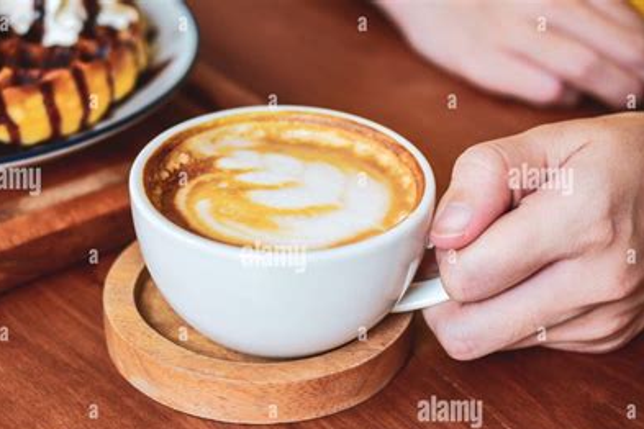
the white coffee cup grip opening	10.3 cm.
